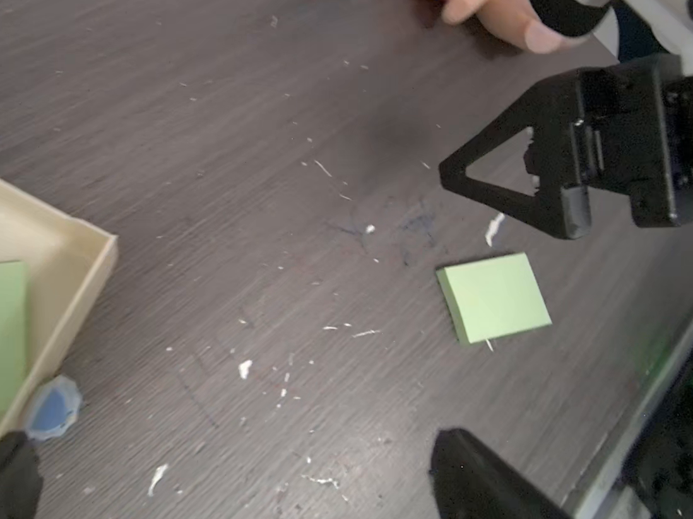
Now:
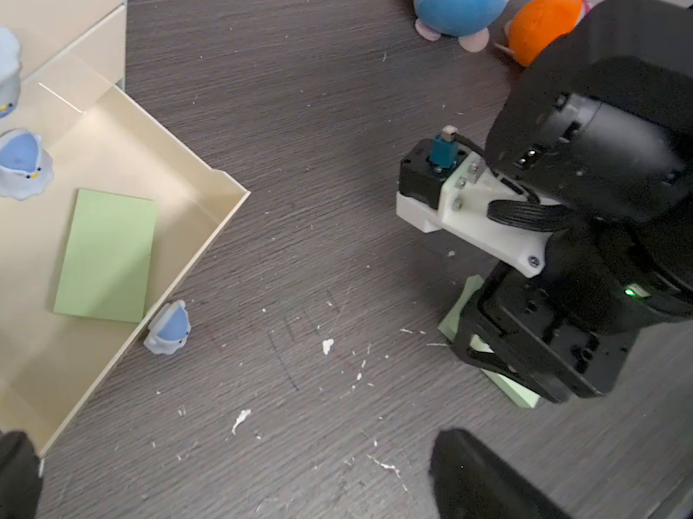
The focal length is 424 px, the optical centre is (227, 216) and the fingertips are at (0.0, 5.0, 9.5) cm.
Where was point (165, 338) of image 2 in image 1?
[42, 428]
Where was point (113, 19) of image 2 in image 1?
out of view
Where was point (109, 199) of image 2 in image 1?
out of view
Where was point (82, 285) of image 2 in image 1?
out of view
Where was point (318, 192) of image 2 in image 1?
[215, 198]
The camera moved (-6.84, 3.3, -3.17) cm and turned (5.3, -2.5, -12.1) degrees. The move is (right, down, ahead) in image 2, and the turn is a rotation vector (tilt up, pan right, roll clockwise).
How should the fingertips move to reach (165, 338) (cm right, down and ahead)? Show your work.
In image 1: (42, 428)
Lens distortion: small
Corrected for the turn = (42, 428) rotated by (-5.3, 2.5, 12.1) degrees = (10, 430)
Shift in x = 10 - 165 = -155 px
Pixels from centre = 10 - 227 = -217 px
Depth = (focal length * move right - pixels from centre * move ahead) / shift = (424 * (-6.84) - (-217) * (-3.17)) / (-155) = (-2900.16 - 687.89) / (-155) = -3588.05 / (-155) = 23.1 cm
Right of the camera ~ -3.4 cm
Down from the camera ~ 6.3 cm
From the fingertips = (right, down, depth) - fingertips = (-3.4, 6.3, 23.1) - (0.0, 5.0, 9.5) = (-3.4, 1.3, 13.6) cm
Would the fingertips close on that exact spot? no
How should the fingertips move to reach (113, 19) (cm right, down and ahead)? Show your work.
In image 1: out of view, so can't triangulate
Estimated depth ~ 21.5 cm
Right of the camera ~ -5.8 cm
Down from the camera ~ -9.3 cm
From the fingertips = (right, down, depth) - fingertips = (-5.8, -9.3, 21.5) - (0.0, 5.0, 9.5) = (-5.8, -14.3, 12.0) cm
Would the fingertips close on that exact spot? no
